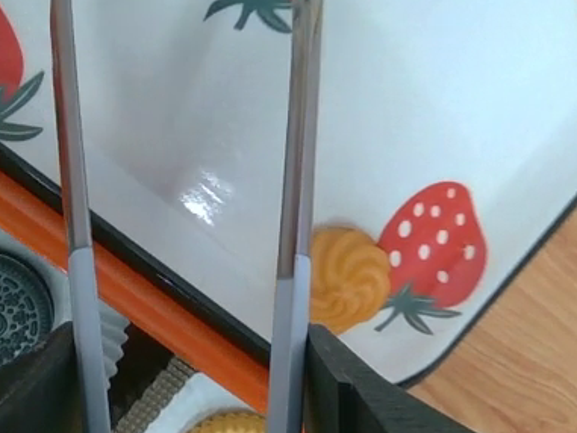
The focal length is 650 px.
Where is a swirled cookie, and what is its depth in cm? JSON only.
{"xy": [347, 259], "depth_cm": 24.2}
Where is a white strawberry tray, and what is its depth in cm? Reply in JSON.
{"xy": [491, 97], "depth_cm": 24.7}
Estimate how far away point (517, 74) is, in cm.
24.7
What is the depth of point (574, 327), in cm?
29.3
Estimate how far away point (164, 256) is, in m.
0.232
